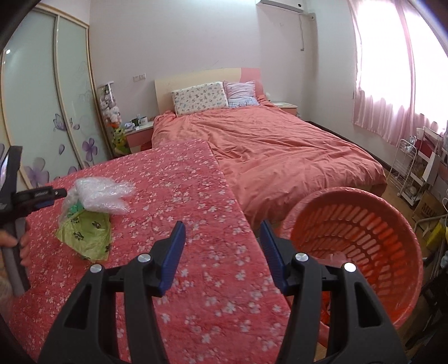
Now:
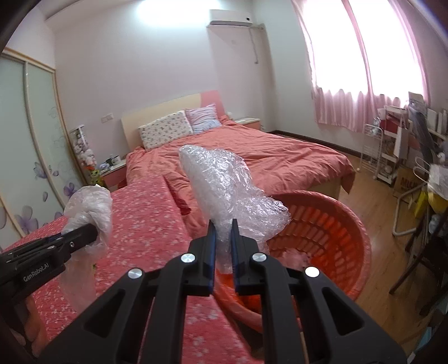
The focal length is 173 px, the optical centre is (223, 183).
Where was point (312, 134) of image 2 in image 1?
[346, 134]
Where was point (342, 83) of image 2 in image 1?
[385, 91]
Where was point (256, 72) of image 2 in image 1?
[301, 59]
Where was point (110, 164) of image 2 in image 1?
[135, 124]
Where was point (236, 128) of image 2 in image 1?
[273, 110]
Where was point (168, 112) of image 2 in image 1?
[205, 81]
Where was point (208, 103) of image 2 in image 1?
[248, 80]
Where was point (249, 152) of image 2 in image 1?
[289, 137]
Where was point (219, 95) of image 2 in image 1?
[260, 74]
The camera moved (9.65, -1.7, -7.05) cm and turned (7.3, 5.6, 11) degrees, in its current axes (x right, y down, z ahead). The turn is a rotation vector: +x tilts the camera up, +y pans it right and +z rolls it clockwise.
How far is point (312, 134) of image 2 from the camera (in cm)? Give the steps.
Same point in image 1: (346, 134)
Lens distortion: too large to triangulate
Depth by eye ≈ 246.9 cm
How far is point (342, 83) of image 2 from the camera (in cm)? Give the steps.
Same point in image 1: (385, 91)
Lens distortion: too large to triangulate
Depth by eye ≈ 156.8 cm
